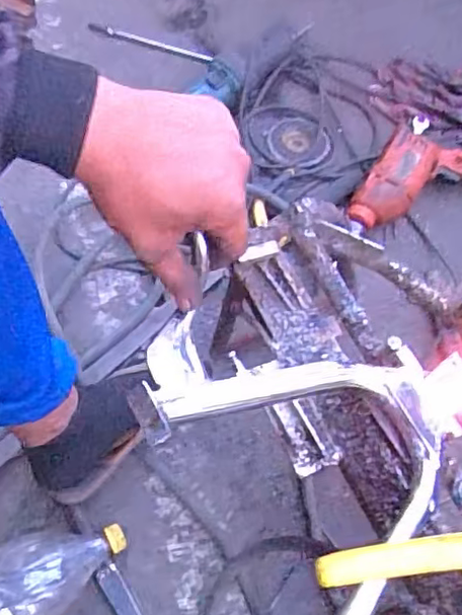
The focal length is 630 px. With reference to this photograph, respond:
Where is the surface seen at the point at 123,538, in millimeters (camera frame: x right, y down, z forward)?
(-119, 256, 682)

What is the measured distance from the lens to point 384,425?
1.667 ft

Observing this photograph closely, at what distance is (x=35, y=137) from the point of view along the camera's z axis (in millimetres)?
316

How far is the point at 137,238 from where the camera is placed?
34.3 centimetres

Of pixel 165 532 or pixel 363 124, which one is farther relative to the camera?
pixel 363 124

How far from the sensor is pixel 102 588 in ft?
2.184

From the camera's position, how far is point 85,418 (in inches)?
29.05

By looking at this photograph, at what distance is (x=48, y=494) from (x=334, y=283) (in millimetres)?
410

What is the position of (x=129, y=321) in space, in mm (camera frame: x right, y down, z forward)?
(-134, 21, 833)

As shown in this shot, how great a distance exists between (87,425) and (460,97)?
0.752 m

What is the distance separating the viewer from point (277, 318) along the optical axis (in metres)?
0.577

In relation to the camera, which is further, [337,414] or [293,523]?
[293,523]

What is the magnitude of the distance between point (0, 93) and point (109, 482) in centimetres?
52.4

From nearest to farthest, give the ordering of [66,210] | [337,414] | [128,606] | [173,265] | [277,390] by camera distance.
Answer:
[173,265]
[277,390]
[337,414]
[128,606]
[66,210]

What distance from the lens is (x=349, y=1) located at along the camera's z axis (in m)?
1.140

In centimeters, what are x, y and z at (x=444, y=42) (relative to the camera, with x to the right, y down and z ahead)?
(38.3, -47.2, 114.1)

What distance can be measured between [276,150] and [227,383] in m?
0.616

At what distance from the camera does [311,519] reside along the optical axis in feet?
2.320

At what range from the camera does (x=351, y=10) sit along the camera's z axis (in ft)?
3.750

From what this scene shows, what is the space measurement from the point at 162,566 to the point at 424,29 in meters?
1.004

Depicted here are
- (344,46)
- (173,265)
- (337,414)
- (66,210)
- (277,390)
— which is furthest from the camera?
(344,46)

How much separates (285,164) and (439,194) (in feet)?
0.772

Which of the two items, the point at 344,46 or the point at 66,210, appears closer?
the point at 66,210
